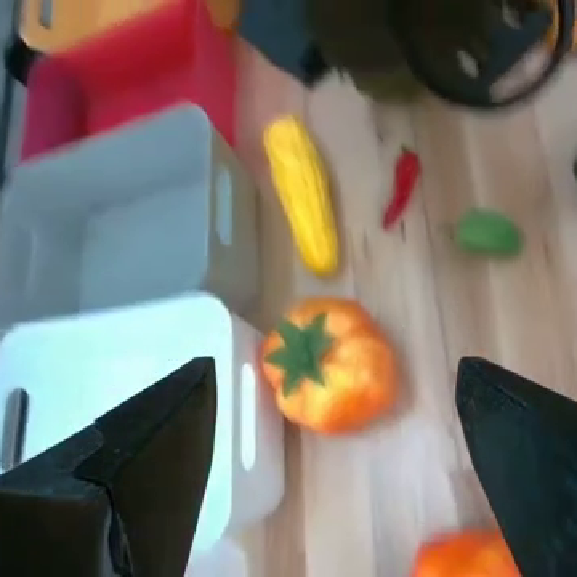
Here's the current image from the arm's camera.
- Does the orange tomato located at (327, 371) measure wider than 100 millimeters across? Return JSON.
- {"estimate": false}
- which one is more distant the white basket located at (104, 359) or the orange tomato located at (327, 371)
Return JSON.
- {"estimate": "white basket"}
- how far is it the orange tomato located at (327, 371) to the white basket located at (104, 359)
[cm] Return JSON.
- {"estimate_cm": 21.9}
